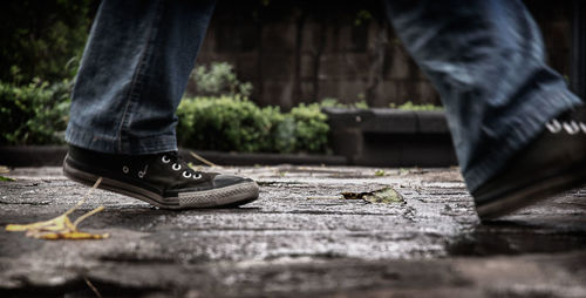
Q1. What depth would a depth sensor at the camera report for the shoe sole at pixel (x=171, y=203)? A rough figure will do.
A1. 1.3 metres

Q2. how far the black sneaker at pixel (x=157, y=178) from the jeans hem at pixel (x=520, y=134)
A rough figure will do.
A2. 0.5 metres

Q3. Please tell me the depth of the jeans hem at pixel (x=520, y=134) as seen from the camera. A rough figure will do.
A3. 1.1 metres

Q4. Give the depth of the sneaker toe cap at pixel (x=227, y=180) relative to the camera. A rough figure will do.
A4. 1.4 metres

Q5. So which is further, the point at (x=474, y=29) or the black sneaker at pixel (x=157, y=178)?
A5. the black sneaker at pixel (x=157, y=178)

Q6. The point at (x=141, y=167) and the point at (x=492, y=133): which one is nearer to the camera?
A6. the point at (x=492, y=133)

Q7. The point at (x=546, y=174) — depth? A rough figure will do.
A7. 1.1 metres

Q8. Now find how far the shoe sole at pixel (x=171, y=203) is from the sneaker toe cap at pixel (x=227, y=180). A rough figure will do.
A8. 0.1 metres

